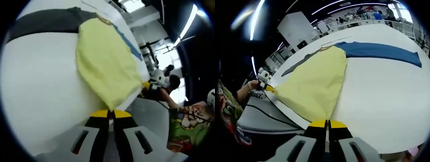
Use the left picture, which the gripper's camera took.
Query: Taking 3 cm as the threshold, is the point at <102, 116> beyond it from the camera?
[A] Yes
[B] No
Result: [A] Yes
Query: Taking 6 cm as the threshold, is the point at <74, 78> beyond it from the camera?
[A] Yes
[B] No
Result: [A] Yes
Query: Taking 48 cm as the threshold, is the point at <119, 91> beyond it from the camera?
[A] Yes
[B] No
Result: [B] No
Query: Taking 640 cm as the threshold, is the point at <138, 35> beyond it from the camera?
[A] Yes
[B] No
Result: [B] No
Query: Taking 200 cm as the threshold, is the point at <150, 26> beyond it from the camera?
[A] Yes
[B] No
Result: [A] Yes
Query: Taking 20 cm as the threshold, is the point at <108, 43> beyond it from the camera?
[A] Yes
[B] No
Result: [A] Yes
